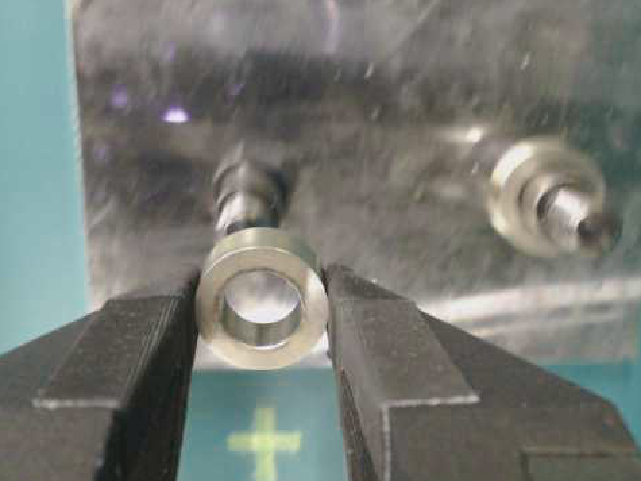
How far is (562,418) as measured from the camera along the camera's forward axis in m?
0.087

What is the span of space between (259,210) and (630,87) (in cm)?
10.5

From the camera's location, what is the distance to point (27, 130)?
0.241 meters

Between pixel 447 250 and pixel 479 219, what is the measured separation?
1.2 cm

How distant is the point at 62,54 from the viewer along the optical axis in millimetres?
237

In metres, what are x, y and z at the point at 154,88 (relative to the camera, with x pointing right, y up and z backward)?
(-0.041, 0.038, -0.217)

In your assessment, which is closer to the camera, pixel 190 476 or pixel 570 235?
pixel 570 235

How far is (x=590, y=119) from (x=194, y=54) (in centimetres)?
10.0

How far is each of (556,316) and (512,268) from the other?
0.019 m

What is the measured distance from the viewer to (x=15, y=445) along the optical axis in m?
0.080

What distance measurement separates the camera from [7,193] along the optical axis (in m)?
0.244

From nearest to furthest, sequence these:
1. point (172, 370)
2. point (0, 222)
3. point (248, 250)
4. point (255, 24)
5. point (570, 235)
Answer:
point (172, 370), point (248, 250), point (570, 235), point (255, 24), point (0, 222)

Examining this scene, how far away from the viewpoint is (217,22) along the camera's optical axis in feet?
0.702

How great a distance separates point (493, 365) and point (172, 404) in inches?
2.02

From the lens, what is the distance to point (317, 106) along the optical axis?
220 millimetres

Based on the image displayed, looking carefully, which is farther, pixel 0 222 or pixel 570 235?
pixel 0 222

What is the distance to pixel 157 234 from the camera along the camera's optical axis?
0.225 meters

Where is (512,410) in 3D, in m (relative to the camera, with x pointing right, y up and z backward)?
(0.019, -0.017, -0.089)

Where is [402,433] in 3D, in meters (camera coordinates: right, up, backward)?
(0.008, -0.020, -0.091)

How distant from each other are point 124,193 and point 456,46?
91 mm

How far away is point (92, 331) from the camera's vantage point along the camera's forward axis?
0.112 metres

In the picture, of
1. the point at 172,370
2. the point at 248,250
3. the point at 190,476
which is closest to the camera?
the point at 172,370

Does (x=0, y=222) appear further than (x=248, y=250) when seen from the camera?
Yes
